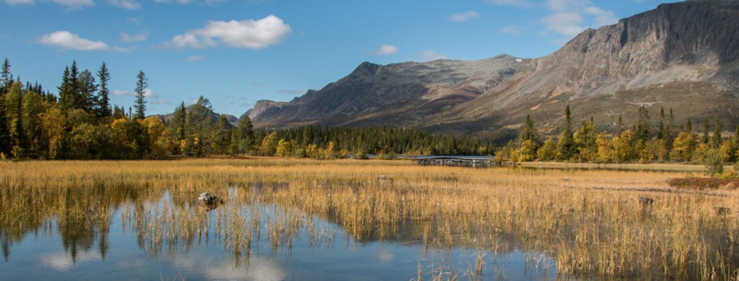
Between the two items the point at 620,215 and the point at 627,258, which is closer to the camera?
the point at 627,258

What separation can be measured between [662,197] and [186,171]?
136ft

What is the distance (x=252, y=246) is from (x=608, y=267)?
1142cm

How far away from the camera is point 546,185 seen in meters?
40.5

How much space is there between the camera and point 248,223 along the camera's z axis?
20286 millimetres

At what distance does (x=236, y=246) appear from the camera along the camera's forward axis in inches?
654

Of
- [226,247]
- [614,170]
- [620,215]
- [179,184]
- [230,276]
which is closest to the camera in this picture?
[230,276]

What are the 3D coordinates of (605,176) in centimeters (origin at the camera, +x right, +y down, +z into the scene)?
(2588, 391, 5439)

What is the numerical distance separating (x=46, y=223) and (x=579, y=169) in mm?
71539

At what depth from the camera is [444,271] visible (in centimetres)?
1444

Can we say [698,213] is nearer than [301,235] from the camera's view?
No

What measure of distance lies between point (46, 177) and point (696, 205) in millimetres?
43684

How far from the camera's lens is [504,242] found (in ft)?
60.6

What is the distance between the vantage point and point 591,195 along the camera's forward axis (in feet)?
106

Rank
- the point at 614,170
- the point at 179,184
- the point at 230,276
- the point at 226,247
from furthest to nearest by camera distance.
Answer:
1. the point at 614,170
2. the point at 179,184
3. the point at 226,247
4. the point at 230,276

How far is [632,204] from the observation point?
28.1 m

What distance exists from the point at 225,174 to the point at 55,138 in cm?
3194

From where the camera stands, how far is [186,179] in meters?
41.2

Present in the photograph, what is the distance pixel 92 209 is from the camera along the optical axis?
23.0 metres

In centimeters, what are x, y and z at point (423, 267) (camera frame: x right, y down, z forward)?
(165, 387, 1510)

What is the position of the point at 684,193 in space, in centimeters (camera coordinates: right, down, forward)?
(2301, 383, 3619)

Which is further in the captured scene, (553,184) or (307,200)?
(553,184)

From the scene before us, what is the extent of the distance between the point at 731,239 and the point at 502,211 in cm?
906
